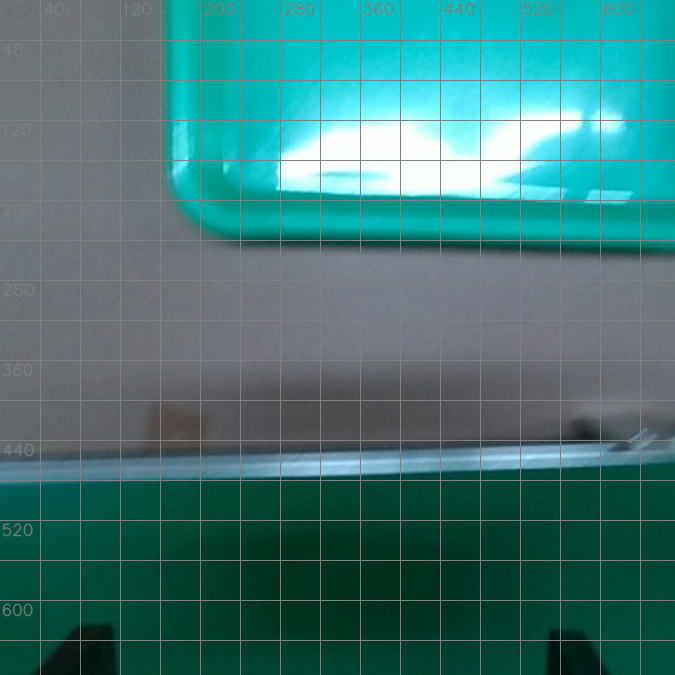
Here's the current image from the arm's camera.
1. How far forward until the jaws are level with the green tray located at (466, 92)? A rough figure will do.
Around 180 millimetres to go.
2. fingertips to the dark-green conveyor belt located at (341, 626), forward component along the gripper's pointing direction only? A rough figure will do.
119 millimetres more.
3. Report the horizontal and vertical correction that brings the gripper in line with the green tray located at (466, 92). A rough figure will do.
Correction is 48 millimetres to the right and 167 millimetres up.
